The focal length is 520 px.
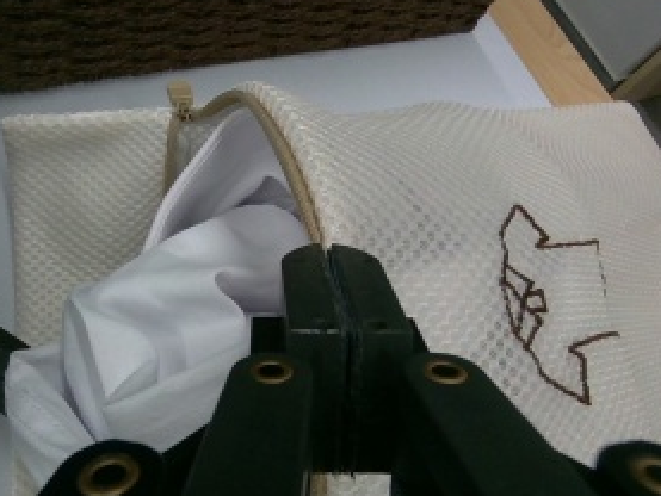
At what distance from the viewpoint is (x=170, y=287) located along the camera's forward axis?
0.419 ft

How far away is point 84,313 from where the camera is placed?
0.388 ft

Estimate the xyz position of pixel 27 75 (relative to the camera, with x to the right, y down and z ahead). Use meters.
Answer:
(-0.149, -0.085, 0.241)

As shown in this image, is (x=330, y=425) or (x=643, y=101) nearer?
(x=330, y=425)

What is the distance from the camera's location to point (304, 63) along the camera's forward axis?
320mm

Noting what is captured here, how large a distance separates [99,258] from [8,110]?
0.104 metres

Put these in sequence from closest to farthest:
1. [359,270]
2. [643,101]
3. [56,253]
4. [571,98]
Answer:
[359,270]
[56,253]
[571,98]
[643,101]

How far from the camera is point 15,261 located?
0.204 m

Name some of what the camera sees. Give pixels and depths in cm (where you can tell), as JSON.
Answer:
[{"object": "garment", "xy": [170, 315], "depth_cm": 12.3}, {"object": "brown stitched emblem", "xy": [540, 299]}]

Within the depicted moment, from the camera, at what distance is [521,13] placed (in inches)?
17.35

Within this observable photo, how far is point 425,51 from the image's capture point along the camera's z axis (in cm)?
36.0

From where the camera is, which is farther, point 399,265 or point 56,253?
point 56,253

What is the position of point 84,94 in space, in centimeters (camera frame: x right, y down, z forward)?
(-12.9, -8.1, 26.2)

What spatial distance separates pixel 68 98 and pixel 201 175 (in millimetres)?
140

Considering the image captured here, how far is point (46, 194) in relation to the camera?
8.23 inches

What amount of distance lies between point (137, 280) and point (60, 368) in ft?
0.094

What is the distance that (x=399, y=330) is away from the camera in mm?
81

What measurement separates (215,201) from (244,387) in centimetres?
11.6
